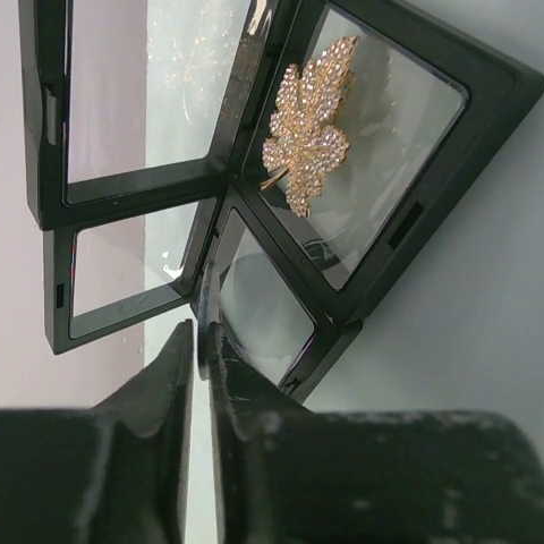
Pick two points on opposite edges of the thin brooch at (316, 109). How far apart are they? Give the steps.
Physical size ≈ 4.0 cm
Edges: (290, 207), (334, 42)
Apparent size = √((334 − 290)² + (207 − 42)²) = 171 px
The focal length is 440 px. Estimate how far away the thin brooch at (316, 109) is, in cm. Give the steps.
Depth = focal length × physical size / apparent size = 440 × 4.0 / 171 = 10.3 cm
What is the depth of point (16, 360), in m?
0.303
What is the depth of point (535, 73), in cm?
7.5
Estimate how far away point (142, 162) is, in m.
0.248
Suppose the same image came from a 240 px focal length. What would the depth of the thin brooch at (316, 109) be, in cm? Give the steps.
Depth = focal length × physical size / apparent size = 240 × 4.0 / 171 = 5.6 cm
